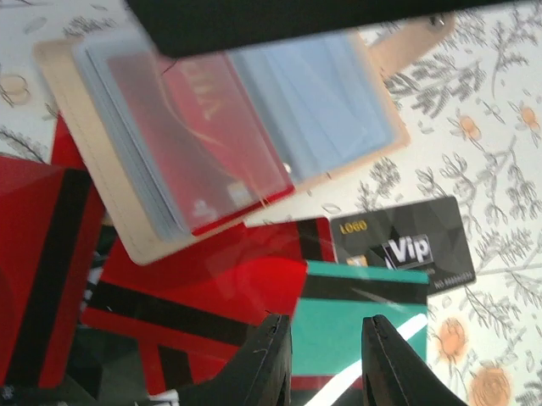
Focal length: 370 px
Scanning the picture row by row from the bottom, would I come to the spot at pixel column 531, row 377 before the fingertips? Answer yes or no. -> Yes
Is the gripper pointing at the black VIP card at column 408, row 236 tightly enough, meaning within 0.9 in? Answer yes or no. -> No
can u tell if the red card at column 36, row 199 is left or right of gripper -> Left
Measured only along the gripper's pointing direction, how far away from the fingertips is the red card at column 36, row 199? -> 6.3 cm
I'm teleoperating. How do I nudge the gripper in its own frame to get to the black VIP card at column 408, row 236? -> Right by 4.6 cm, down by 3.4 cm, forward by 11.0 cm
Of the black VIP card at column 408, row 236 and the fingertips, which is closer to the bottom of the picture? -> The fingertips
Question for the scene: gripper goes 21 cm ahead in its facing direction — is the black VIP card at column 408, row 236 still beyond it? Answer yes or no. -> No
